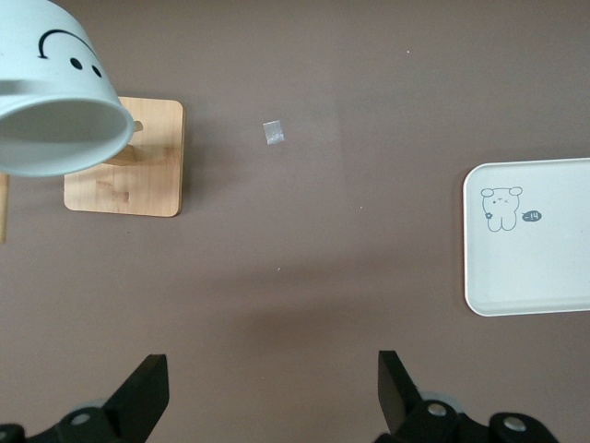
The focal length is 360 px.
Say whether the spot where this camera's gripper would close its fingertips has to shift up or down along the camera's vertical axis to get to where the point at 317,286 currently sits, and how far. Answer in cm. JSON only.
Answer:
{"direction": "down", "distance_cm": 2.7}

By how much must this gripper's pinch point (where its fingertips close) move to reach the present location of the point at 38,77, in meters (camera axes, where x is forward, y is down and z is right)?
(0.043, -0.149, -0.142)

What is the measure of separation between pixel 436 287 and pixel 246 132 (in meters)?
0.355

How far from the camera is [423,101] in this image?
1.649ft

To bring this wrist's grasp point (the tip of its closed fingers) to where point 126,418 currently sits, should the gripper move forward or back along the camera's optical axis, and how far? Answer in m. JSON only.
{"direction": "back", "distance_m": 0.049}

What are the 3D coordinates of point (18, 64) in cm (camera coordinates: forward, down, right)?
(20.4, -9.3, -16.0)

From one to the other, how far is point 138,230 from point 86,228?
76 mm

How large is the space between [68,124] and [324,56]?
353mm

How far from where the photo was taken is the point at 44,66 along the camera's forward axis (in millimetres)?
211

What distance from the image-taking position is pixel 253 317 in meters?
0.525

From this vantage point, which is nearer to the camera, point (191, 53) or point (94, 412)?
point (94, 412)

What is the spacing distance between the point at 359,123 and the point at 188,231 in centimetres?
28.8

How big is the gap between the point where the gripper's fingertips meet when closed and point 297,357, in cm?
39.1

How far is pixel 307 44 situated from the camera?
0.495 meters

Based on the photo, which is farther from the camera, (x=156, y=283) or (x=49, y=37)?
(x=156, y=283)

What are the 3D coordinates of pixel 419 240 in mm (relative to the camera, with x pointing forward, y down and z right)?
(518, 21, 177)

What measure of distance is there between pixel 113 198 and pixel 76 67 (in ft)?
1.007

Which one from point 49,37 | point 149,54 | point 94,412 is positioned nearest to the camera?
point 94,412

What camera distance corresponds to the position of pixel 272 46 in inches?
19.47

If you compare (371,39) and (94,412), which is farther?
(371,39)

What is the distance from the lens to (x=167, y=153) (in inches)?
19.56

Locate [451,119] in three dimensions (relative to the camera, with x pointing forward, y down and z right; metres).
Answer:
(0.505, -0.151, 0.218)

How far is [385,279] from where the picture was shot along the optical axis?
1.714ft

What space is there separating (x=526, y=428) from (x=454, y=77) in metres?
0.511

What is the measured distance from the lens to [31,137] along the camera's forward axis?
0.830 feet

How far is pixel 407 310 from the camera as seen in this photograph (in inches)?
20.71

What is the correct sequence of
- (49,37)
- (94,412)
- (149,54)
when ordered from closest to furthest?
(94,412) < (49,37) < (149,54)
